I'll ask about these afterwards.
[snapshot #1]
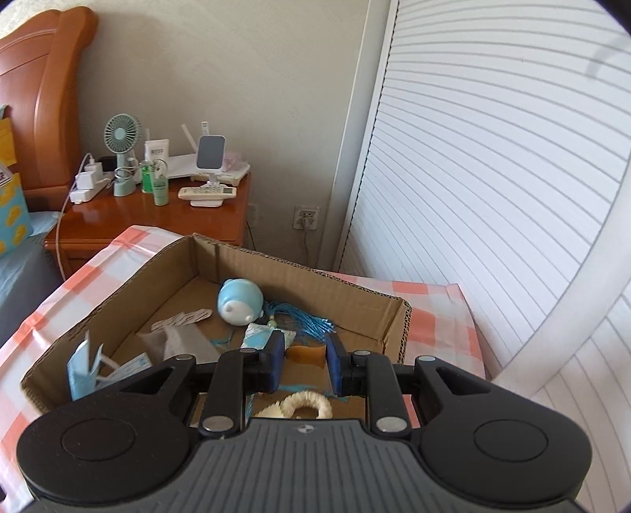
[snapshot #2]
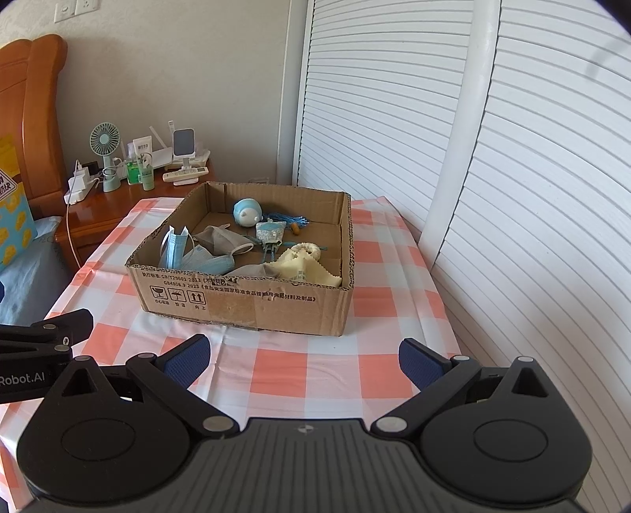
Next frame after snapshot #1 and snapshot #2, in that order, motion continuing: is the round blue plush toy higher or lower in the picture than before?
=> higher
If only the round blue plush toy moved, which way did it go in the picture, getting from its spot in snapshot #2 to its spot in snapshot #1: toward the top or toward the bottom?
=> toward the bottom
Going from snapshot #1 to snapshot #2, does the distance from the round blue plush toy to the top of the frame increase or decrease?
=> decrease
